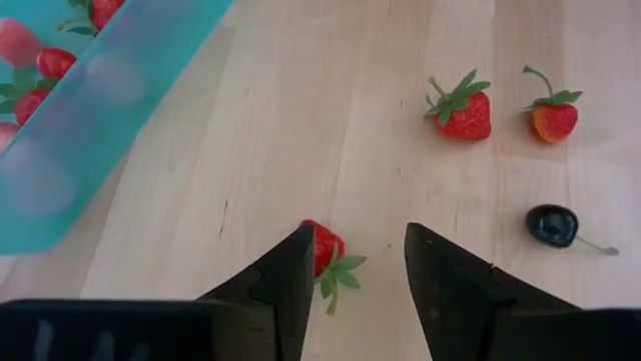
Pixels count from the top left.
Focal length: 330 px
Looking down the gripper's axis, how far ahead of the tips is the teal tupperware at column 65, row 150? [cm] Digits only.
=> 7.6
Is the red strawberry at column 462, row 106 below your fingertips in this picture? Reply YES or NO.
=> NO
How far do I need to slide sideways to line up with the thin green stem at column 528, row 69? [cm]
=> right: 13.2
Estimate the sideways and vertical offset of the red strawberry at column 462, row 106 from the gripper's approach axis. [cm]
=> right: 7.1, up: 3.3
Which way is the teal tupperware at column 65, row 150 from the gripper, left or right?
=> left
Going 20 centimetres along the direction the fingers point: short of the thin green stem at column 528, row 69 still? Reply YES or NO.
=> NO
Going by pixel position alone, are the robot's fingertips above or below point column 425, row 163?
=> below
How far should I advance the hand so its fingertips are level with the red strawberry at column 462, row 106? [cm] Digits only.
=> 9.8
